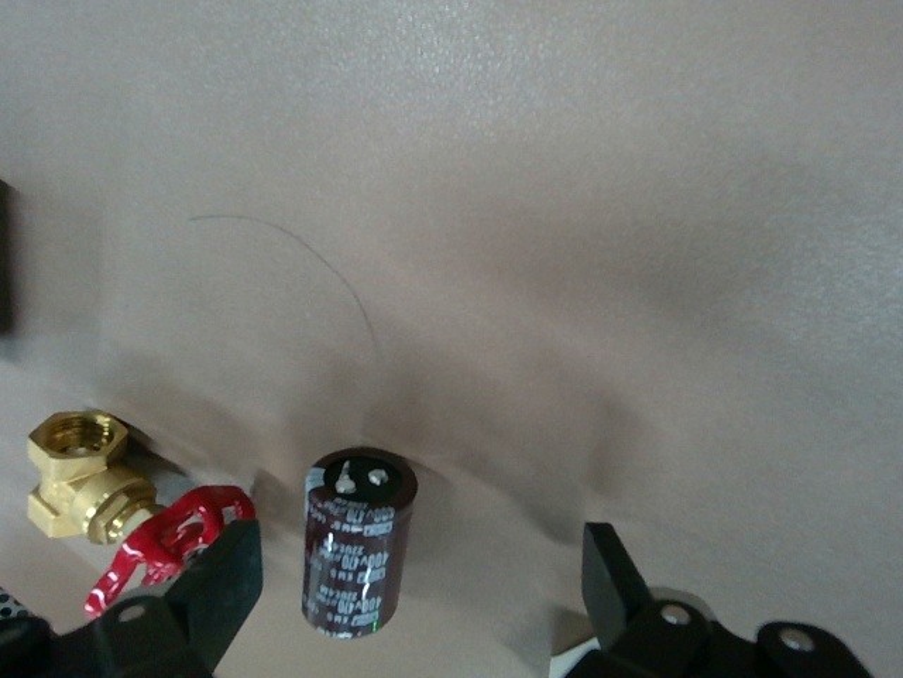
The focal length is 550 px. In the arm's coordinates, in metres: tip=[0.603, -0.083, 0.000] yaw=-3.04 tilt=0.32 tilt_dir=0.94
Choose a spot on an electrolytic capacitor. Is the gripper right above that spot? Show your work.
Electrolytic capacitor: at (359, 560)
Going straight down, the gripper lands at: (427, 538)
Error right in the image ≈ -0.011 m
Error up in the image ≈ 0.013 m, ignoring height (the point only appears below the landing spot because of the viewpoint)
Image right, in the arm's axes = (cos(yaw), sin(yaw)) = (cos(-3.04), sin(-3.04)) = (-0.995, -0.101)
Image up, in the arm's axes = (-sin(yaw), cos(yaw)) = (0.101, -0.995)
Move = error right × image right + error up × image up = -0.011 × (-0.995, -0.101) + 0.013 × (0.101, -0.995) = (0.012, -0.012) m
Target = tip + move = (0.603, -0.083) + (0.012, -0.012) = (0.615, -0.095) m
Distance to move = √(0.012² + (-0.012)²) = 0.017 m
Lined up (within 0.02 m)? 0.017 < 0.02, so yes
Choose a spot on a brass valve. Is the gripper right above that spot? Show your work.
Brass valve: at (122, 516)
Going straight down, the gripper lands at: (427, 538)
Error right in the image ≈ -0.092 m
Error up in the image ≈ 0.009 m
Image right, in the arm's axes = (cos(yaw), sin(yaw)) = (cos(-3.04), sin(-3.04)) = (-0.995, -0.101)
Image up, in the arm's axes = (-sin(yaw), cos(yaw)) = (0.101, -0.995)
Move = error right × image right + error up × image up = -0.092 × (-0.995, -0.101) + 0.009 × (0.101, -0.995) = (0.092, 0.000) m
Target = tip + move = (0.603, -0.083) + (0.092, 0.000) = (0.695, -0.083) m
Distance to move = √(0.092² + 0.000²) = 0.092 m
Lined up (within 0.02 m)? 0.092 ≥ 0.02, so no
